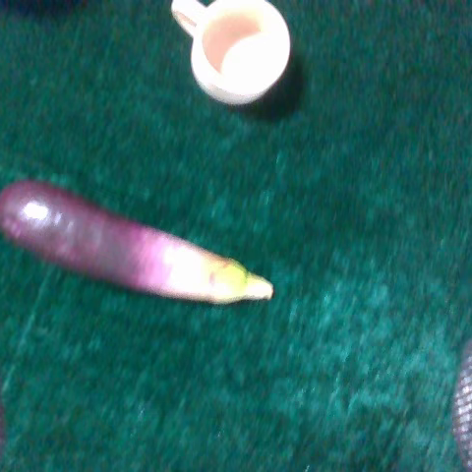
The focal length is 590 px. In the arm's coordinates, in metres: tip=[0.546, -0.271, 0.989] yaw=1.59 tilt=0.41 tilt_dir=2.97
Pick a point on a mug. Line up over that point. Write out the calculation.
Mug: pixel (240, 48)
Where the gripper would land: (182, 293)
Offset right in the image ≈ 0.041 m
Offset up in the image ≈ 0.156 m
Image right, in the arm's axes = (cos(yaw), sin(yaw)) = (cos(1.59), sin(1.59)) = (-0.019, 1.000)
Image up, in the arm's axes = (-sin(yaw), cos(yaw)) = (-1.000, -0.019)
Move = offset right × image right + offset up × image up = 0.041 × (-0.019, 1.000) + 0.156 × (-1.000, -0.019) = (-0.157, 0.038) m
Goal = tip + move = (0.546, -0.271) + (-0.157, 0.038) = (0.389, -0.233) m
Distance to move = √((-0.157)² + 0.038²) = 0.162 m
Lined up before the move (within 0.02 m)? 0.162 ≥ 0.02, so no
